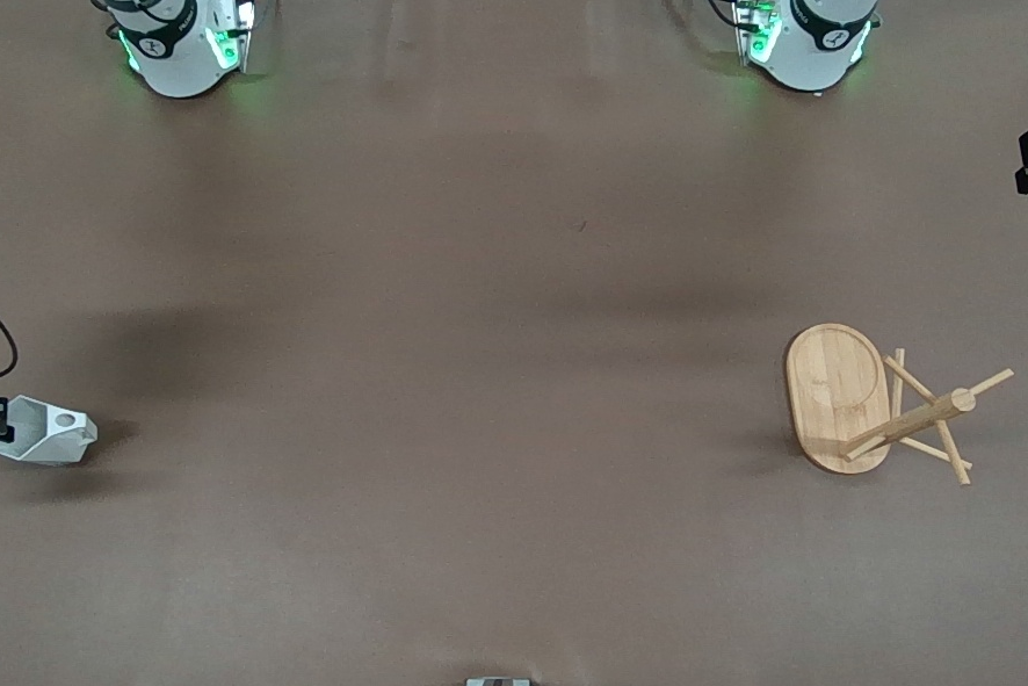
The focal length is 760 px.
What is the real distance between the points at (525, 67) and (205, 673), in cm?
103.9
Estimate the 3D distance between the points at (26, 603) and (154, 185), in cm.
64.8
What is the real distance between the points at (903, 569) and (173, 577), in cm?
98.2
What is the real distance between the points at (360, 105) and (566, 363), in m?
0.57
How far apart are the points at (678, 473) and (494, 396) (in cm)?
28.0
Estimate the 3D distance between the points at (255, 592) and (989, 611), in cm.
96.8
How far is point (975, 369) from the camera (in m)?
1.11
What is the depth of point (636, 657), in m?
0.98
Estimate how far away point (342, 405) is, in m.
1.11
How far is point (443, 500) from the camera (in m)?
1.05
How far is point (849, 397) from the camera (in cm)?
108.2
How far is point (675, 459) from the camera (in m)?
1.07
